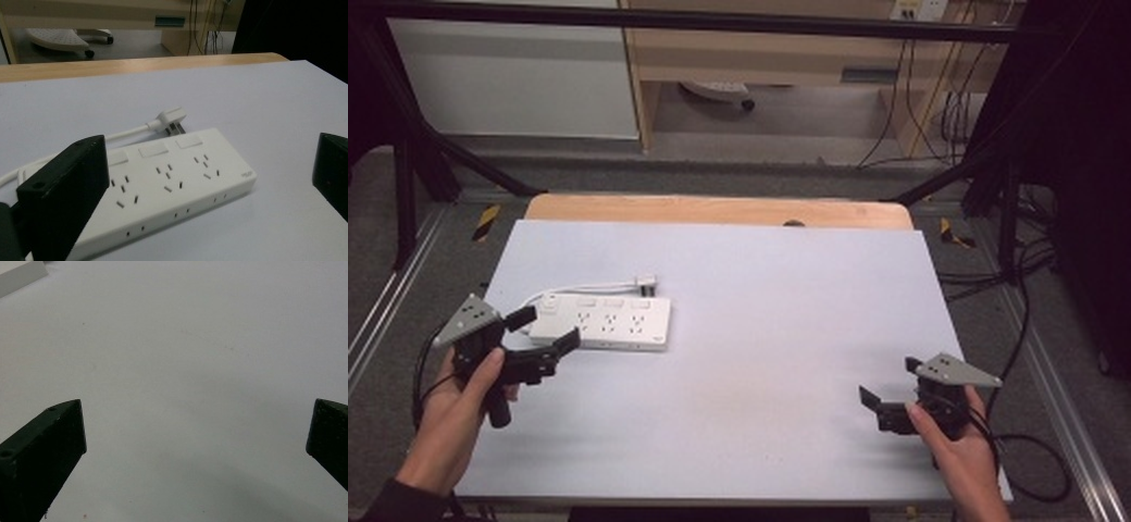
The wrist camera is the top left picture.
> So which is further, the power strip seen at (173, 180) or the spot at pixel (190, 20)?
The spot at pixel (190, 20).
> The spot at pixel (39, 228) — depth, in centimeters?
About 6.2 centimeters.
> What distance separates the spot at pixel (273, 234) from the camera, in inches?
About 8.9 inches.
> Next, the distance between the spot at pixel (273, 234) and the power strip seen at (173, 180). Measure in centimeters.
About 11.2 centimeters.
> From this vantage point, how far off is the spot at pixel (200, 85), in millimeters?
About 433 millimeters.
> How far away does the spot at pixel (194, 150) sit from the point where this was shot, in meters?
About 0.262 meters.
